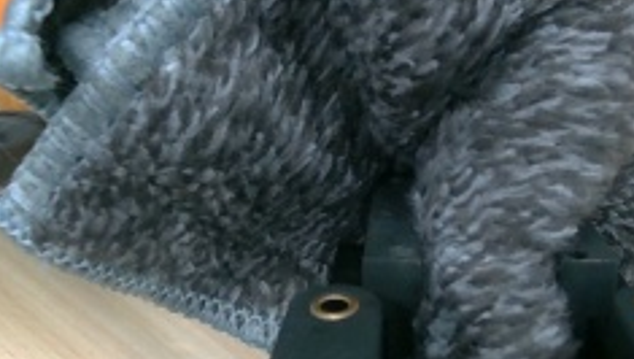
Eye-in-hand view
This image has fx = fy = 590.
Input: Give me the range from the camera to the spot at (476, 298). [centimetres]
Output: 7.3 centimetres
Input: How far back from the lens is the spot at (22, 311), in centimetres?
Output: 18.4 centimetres
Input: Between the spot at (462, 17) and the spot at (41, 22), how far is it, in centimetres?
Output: 5.7 centimetres
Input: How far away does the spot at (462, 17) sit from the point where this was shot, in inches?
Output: 3.0 inches
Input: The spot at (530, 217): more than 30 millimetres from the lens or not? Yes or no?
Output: yes
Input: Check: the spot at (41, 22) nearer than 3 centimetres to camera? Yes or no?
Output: no
